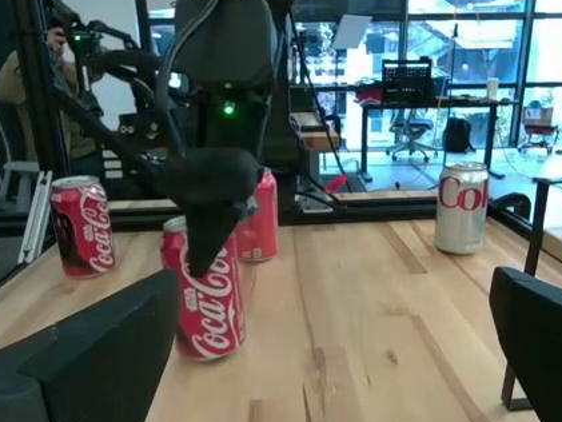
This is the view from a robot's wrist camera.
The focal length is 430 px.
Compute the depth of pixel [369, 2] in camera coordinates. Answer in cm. Around 408.3 centimeters.
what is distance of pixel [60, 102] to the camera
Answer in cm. It's about 82.8 centimeters away.
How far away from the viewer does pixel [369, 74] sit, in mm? Approximately 4237 millimeters.
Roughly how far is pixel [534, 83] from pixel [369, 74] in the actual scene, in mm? ~1713 millimeters
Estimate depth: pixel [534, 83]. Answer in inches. The camera is 166.9 inches from pixel [534, 83].
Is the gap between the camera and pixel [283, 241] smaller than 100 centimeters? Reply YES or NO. YES
